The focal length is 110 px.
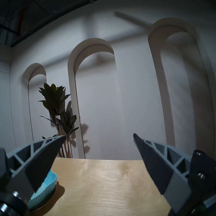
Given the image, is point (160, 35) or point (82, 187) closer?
point (82, 187)

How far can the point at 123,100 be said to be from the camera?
1.46 meters

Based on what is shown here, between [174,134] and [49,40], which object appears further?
[49,40]

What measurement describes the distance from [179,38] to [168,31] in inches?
8.09

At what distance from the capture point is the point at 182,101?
143.8 centimetres

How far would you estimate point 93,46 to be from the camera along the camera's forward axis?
178.8 cm

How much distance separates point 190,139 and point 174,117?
0.40 m

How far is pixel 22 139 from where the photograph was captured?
78.30 inches

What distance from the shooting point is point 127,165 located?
42.6 centimetres

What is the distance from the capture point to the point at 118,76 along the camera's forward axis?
148.1 centimetres

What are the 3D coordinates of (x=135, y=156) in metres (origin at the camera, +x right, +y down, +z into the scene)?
(0.378, 0.654, 1.410)

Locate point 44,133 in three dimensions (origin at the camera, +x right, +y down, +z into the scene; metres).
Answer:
(-1.308, 0.535, 2.045)

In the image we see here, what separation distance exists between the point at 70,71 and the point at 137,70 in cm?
110.0

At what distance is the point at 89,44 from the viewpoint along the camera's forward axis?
1.75 m

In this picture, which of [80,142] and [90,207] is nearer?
[90,207]

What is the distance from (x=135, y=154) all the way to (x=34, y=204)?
1386 mm

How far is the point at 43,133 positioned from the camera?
2055 millimetres
